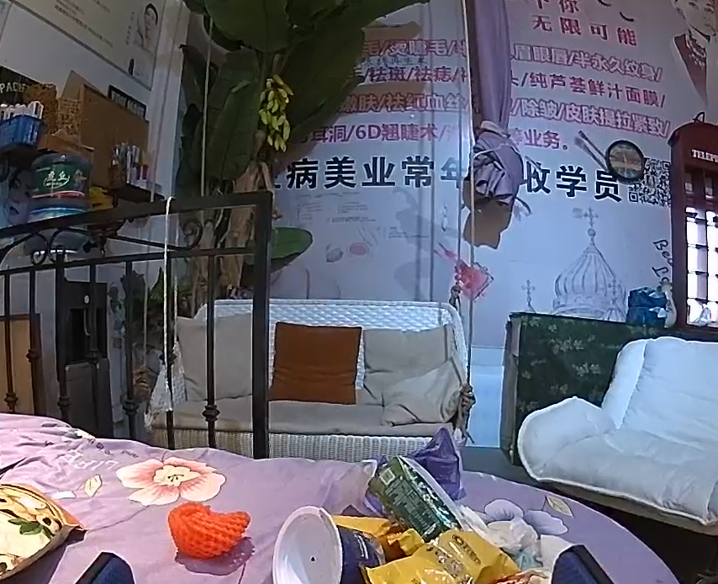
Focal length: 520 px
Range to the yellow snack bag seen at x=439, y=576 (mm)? 364mm.
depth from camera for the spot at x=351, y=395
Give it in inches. 79.8in.
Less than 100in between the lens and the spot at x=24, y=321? Yes.
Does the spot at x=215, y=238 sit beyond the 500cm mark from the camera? No.
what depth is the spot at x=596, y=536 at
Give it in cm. 48.2cm.
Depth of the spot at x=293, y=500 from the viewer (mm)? 589mm.
